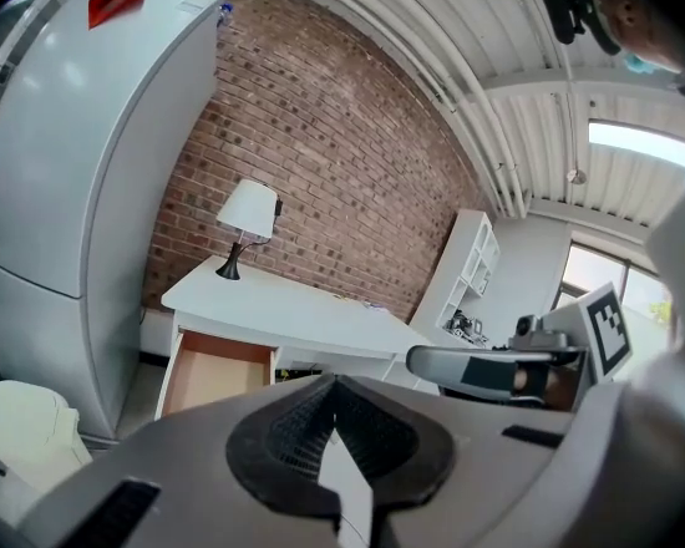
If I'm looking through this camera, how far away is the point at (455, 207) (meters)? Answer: About 1.77 m
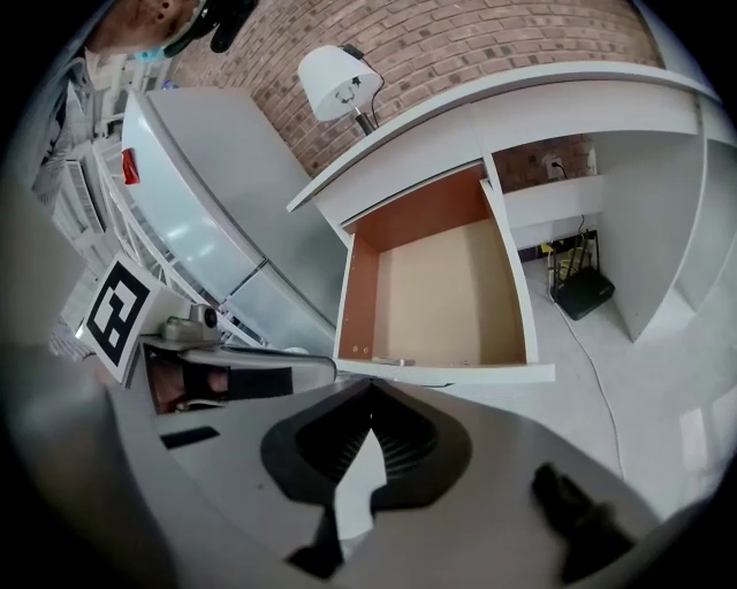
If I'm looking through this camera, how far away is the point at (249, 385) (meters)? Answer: About 0.08 m
